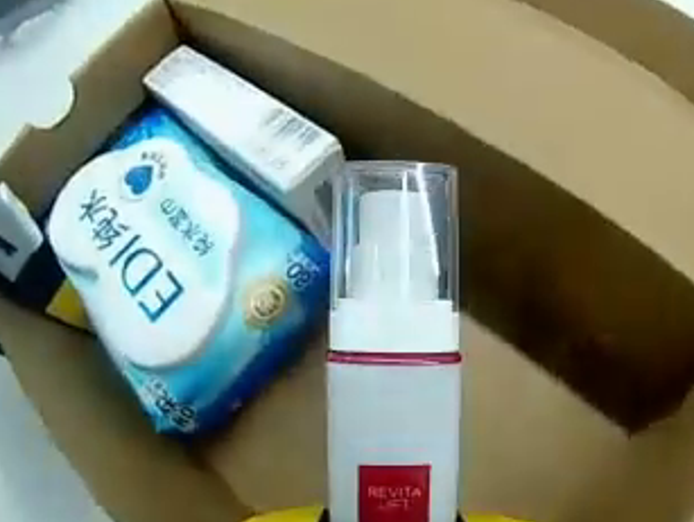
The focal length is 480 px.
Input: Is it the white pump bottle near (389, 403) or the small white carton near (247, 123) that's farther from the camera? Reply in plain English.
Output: The small white carton sits farther back.
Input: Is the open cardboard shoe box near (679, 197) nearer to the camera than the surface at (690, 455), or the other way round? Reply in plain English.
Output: I'd say the surface at (690, 455).
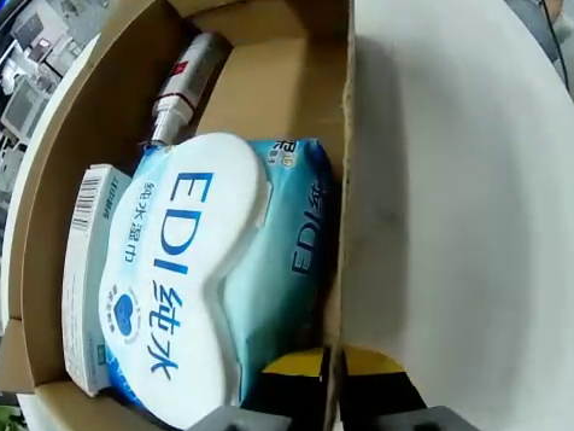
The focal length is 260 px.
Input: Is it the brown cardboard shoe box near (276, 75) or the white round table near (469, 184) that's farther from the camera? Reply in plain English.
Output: The brown cardboard shoe box sits farther back.
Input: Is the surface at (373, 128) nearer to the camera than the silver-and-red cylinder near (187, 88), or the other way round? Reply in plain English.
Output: I'd say the surface at (373, 128).
